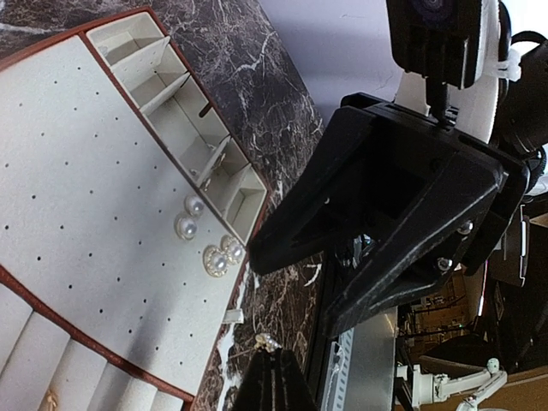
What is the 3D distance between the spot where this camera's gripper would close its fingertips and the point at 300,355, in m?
0.176

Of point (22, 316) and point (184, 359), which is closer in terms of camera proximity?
point (22, 316)

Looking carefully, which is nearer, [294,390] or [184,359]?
[294,390]

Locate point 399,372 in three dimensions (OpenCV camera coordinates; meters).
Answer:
(0.362, 0.450, 0.657)

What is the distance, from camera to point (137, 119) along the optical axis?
122 millimetres

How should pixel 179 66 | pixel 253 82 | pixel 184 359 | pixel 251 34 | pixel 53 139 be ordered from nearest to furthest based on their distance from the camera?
pixel 53 139
pixel 184 359
pixel 179 66
pixel 253 82
pixel 251 34

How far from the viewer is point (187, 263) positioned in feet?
0.432

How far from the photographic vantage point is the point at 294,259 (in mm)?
111

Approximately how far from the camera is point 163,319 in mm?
111

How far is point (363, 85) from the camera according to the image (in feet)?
1.609

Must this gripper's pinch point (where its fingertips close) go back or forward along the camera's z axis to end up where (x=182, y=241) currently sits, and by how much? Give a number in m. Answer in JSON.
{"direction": "forward", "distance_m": 0.040}

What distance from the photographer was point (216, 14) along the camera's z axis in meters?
0.255

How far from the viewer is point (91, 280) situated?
3.49 inches

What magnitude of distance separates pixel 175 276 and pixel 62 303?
5.4 centimetres

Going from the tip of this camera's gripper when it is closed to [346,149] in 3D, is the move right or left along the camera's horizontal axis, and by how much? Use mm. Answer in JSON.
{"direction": "right", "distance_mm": 28}

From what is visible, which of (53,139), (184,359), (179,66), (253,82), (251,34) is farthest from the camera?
(251,34)

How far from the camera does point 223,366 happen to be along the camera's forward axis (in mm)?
163

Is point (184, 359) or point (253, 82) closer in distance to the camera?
point (184, 359)

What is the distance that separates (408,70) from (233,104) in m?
0.178

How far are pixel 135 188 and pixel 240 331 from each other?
12.1cm

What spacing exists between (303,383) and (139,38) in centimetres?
19.3

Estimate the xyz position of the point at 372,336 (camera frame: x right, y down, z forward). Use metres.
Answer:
(0.187, 0.229, 0.465)

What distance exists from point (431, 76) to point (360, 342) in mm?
407

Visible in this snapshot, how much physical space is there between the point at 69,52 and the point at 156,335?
12.4 cm

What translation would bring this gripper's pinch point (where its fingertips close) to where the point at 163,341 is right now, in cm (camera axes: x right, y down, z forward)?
(-4.5, 0.2, 1.5)

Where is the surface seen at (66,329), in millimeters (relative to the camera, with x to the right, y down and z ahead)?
(-66, 41, 76)

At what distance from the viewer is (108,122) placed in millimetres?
108
